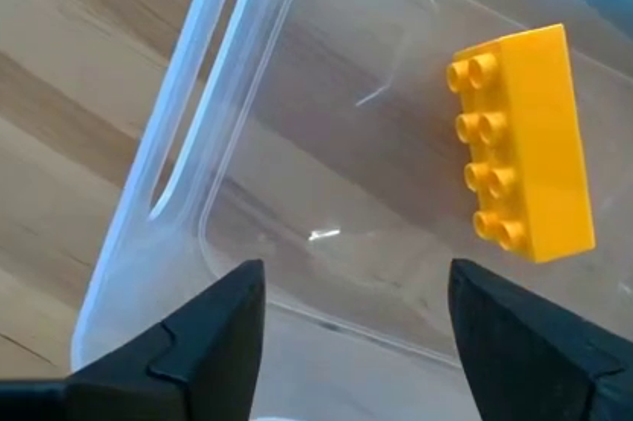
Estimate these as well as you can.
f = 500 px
gripper to the orange-yellow block near column 510, row 79: go left or go right?
right
Would the jaws have to travel up or down in the wrist-cam image to be aimed directly at the orange-yellow block near column 510, row 79?
up
How far ahead along the tool axis is the orange-yellow block near column 510, row 79 from the TCP, in centimetres?
3.8 cm
